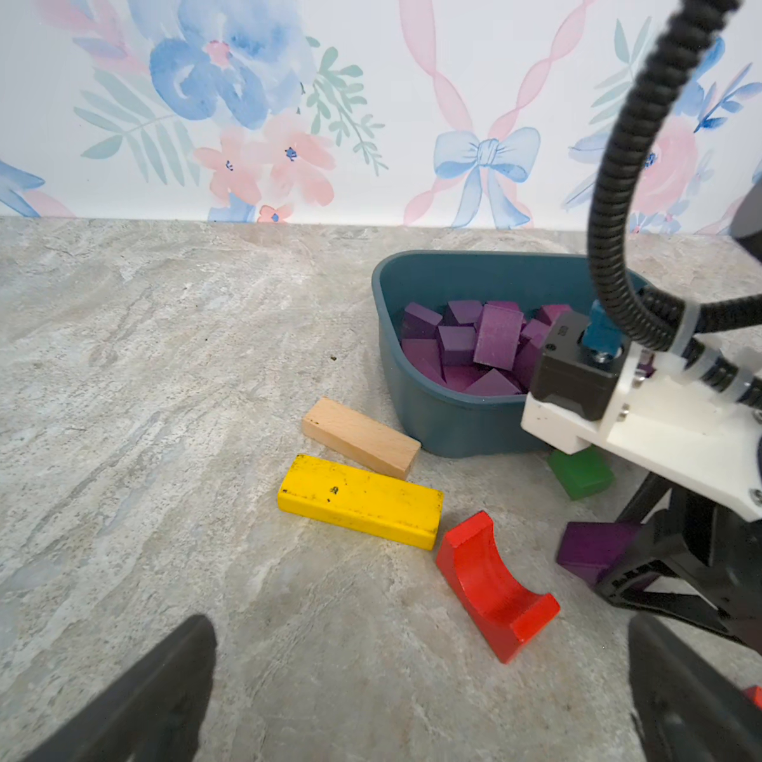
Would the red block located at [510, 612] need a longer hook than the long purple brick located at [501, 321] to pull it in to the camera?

no

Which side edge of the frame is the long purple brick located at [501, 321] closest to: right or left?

right

